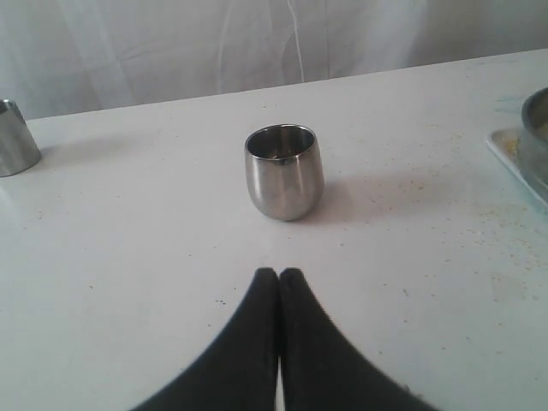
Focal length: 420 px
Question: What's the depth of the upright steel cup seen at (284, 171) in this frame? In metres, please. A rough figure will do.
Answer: About 0.36 m.

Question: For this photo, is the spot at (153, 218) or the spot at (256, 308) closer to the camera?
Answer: The spot at (256, 308).

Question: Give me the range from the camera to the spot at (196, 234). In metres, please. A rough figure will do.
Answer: About 0.40 m.

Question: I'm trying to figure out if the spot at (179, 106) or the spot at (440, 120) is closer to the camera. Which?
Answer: The spot at (440, 120).

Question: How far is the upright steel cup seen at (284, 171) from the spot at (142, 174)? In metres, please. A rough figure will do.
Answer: About 0.23 m.

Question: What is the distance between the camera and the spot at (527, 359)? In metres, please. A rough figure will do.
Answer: About 0.26 m.

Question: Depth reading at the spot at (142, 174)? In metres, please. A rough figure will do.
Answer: About 0.51 m.

